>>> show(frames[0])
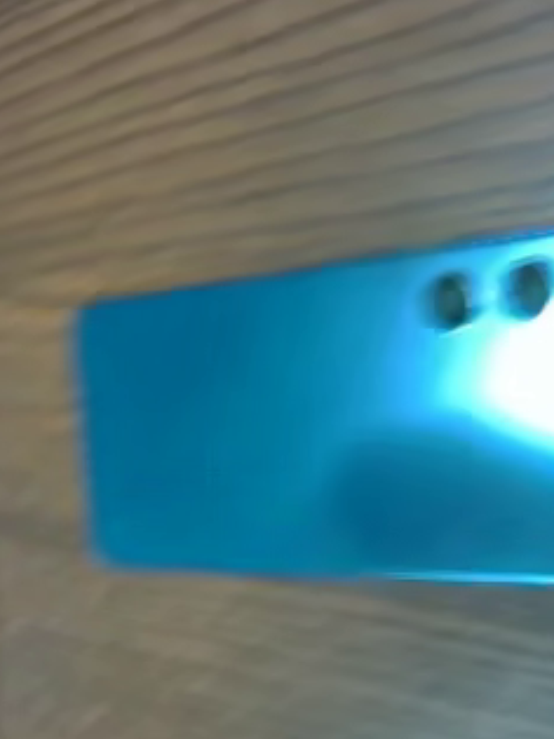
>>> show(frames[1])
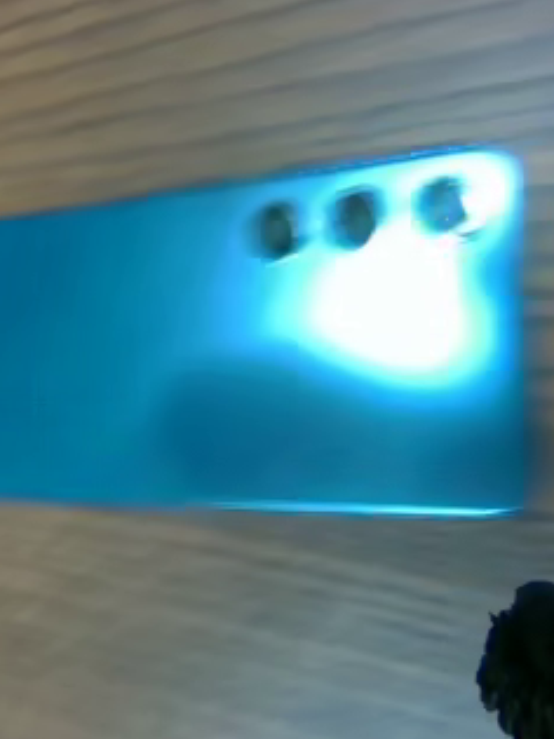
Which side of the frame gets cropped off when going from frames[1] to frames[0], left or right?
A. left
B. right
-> B. right
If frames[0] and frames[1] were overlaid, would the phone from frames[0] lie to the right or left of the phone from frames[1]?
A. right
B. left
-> A. right
